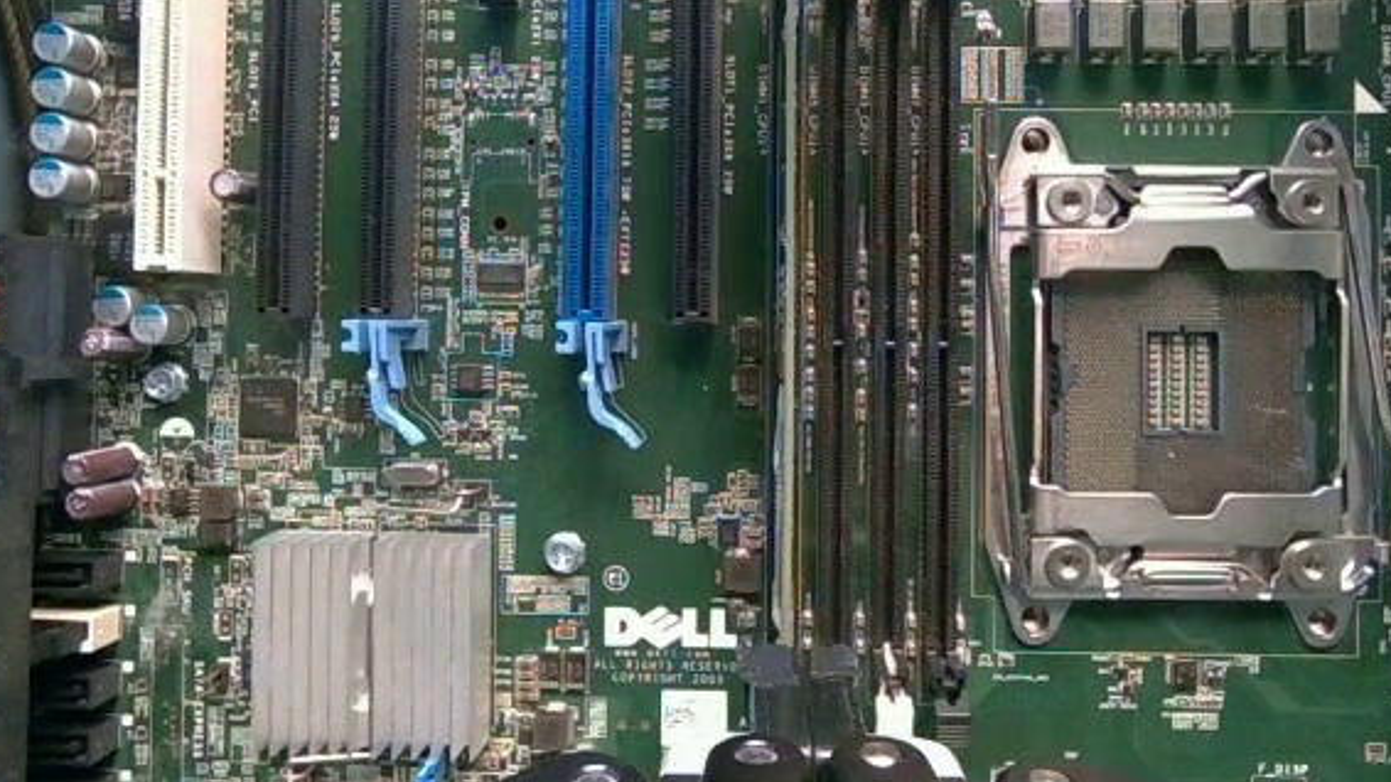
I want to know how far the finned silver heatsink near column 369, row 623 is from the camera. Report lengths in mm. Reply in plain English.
Around 186 millimeters.
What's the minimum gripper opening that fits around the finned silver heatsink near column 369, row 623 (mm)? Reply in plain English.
It's about 45 millimeters across.
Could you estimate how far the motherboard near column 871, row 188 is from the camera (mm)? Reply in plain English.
It's about 193 millimeters away.
